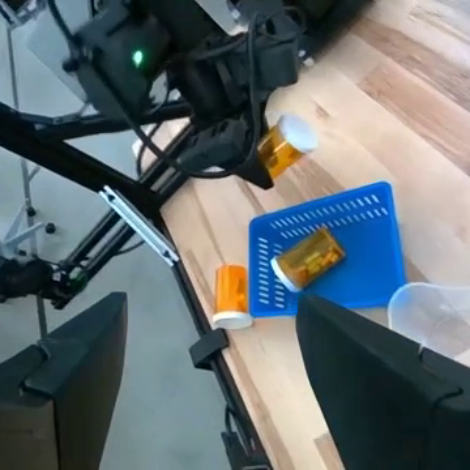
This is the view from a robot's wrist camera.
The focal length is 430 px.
In the gripper's forward direction, the gap from the tips to the white cap at 231,320 measures 32.2 centimeters.
Pointing the fingers straight at the white cap at 231,320 calls for a shift of 5.5 centimeters to the right and 20.2 centimeters down.
The distance from the fingertips to the basket at 357,213 is 36.7 centimeters.
